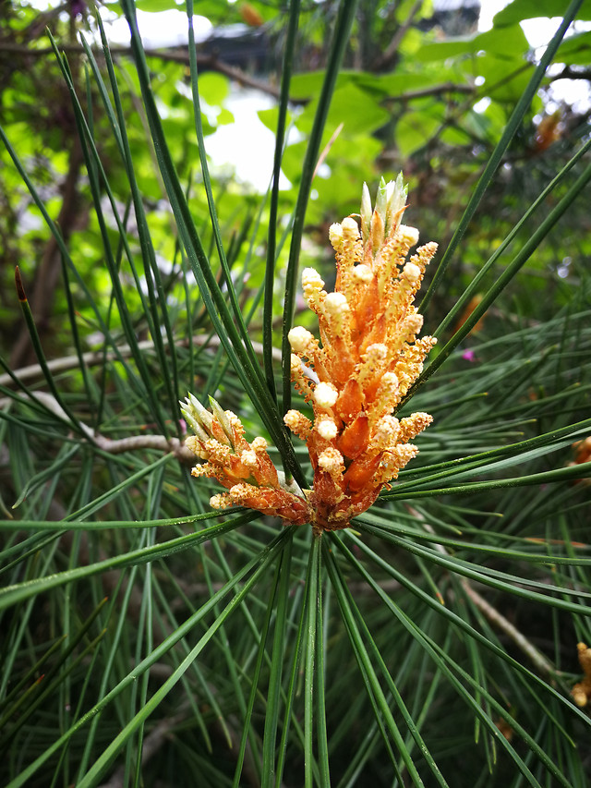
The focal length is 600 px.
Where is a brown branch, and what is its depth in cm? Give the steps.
Pixel: (495, 613)
Endpoints: (406, 506), (548, 674)
Size in pixels = √((548 - 406)² + (674 - 506)²) = 220 px
Real size ≈ 6.3 cm
Distance from the camera = focal length × real size / size in pixels = 600 × 6.3 / 220 = 17.2 cm
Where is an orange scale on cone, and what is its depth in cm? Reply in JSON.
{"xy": [355, 437], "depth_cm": 10.7}
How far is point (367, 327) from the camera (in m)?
0.106
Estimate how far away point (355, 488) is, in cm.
11.0
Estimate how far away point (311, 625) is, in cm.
10.6
